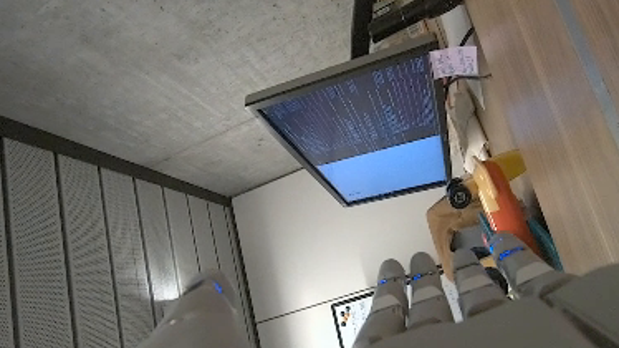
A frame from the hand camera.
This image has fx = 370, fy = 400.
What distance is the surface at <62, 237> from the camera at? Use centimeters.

about 154.7 centimeters

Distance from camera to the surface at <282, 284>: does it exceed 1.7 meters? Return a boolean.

true

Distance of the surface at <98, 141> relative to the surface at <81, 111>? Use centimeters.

about 21.5 centimeters

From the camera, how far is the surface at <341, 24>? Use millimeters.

about 1572 millimeters

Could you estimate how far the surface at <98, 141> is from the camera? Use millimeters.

about 1816 millimeters

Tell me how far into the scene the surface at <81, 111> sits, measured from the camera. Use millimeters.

about 1628 millimeters

